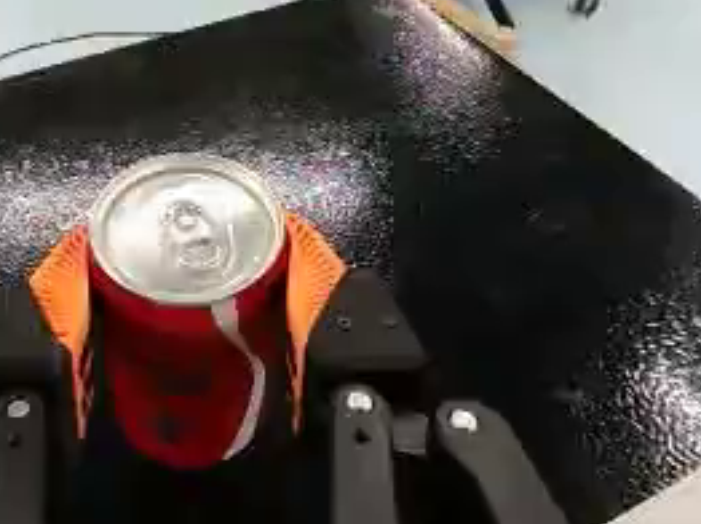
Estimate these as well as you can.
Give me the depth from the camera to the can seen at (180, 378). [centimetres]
Maybe 18.4 centimetres.
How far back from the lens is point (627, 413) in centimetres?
Roughly 28.1 centimetres.
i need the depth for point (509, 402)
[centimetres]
Roughly 27.6 centimetres from the viewpoint.
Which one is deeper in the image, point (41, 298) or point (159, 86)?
Looks like point (159, 86).
